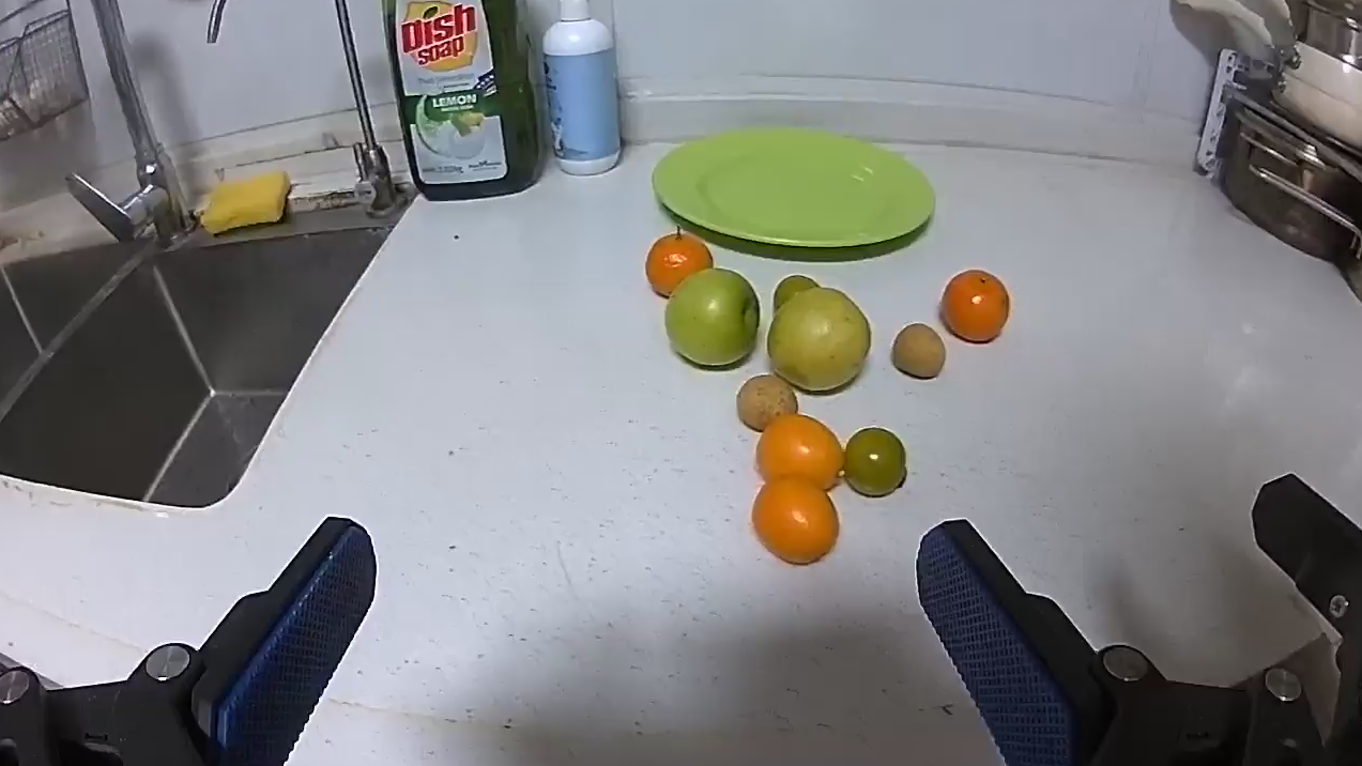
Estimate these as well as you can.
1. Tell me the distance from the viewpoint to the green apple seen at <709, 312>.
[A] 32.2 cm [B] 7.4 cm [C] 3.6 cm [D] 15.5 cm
A
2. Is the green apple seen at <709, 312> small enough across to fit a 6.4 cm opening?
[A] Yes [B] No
A
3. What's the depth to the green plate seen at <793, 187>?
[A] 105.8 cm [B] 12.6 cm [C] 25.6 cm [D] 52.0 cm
D
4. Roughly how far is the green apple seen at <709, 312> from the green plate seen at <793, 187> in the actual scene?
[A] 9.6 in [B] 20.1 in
A
